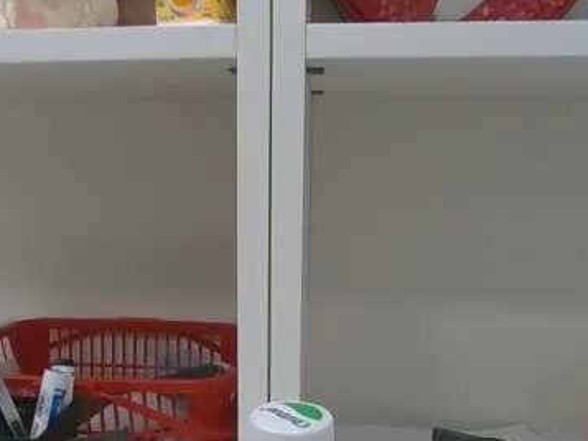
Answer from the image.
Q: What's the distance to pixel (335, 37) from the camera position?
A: 36.5 centimeters
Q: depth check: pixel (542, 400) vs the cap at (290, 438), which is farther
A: Pixel (542, 400)
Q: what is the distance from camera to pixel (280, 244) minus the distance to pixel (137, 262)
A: -24.6 centimeters
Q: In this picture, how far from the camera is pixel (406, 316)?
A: 61.7 centimeters
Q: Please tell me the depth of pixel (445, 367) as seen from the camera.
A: 62.1 centimeters
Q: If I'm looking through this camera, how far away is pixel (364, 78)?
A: 45.4 centimeters
